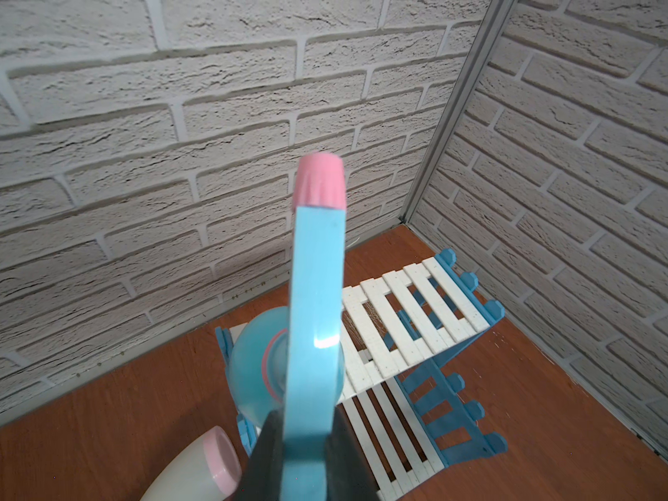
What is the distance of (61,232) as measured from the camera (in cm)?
31.6

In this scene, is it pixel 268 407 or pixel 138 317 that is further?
pixel 138 317

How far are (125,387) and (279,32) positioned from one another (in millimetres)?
578

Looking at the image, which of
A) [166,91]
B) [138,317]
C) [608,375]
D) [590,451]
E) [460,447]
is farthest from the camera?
[608,375]

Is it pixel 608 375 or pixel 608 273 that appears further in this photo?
pixel 608 375

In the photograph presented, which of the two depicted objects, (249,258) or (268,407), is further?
(249,258)

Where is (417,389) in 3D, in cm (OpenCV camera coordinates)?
(15.6, 25.0, 55.1)

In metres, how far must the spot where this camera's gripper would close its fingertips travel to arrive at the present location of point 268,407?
0.026

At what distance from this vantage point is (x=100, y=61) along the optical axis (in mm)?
256

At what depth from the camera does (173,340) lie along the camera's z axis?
1.713 ft

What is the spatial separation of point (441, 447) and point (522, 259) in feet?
1.422

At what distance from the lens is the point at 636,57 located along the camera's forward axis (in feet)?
1.558

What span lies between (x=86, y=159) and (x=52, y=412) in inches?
16.32

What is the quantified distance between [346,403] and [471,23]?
699mm

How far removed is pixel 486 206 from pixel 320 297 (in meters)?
0.758

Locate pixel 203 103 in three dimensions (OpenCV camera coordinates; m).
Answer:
(-0.164, -0.171, 0.339)

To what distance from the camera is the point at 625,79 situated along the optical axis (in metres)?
0.490

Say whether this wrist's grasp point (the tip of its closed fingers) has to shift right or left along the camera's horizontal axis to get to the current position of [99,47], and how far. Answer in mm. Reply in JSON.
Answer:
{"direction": "left", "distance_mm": 213}

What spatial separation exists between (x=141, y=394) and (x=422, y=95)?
76.1cm

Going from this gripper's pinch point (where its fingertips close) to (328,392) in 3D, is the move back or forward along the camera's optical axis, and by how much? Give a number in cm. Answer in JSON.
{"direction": "back", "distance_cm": 2.6}

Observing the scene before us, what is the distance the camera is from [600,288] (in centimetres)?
59.8

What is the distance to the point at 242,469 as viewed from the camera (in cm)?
42.1

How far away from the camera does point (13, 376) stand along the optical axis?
0.382m

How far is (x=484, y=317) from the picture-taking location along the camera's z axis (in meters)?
0.340

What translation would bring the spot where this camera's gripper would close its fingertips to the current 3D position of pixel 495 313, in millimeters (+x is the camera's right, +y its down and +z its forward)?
(189, 14, 242)

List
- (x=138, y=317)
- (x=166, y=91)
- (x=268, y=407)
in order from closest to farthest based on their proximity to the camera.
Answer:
1. (x=268, y=407)
2. (x=166, y=91)
3. (x=138, y=317)

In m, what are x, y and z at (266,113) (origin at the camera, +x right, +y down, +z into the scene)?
(-0.100, -0.184, 0.404)
